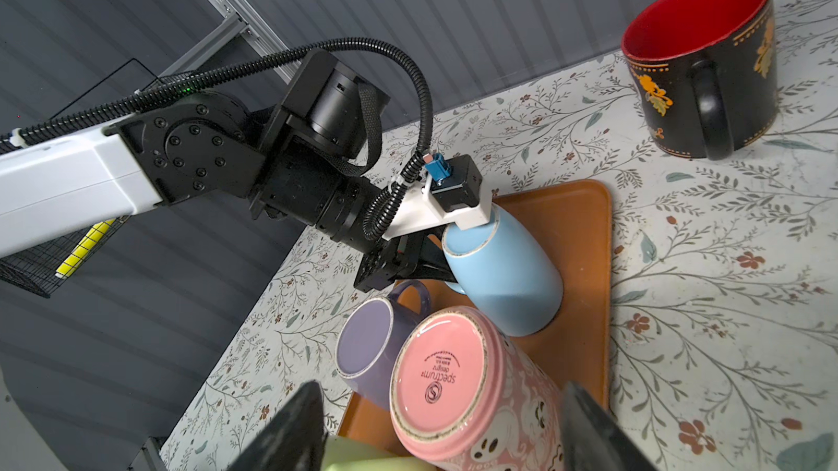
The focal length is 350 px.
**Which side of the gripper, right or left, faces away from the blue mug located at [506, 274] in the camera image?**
Left.

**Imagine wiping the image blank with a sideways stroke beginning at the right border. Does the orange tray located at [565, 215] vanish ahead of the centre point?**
Yes.

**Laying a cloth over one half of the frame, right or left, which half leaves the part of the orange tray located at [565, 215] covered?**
Right.

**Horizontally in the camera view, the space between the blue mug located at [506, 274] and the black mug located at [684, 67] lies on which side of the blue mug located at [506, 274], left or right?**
Right.

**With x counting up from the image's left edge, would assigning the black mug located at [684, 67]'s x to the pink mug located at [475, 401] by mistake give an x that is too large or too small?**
Too large.

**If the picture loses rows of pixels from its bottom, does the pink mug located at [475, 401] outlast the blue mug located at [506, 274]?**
No.

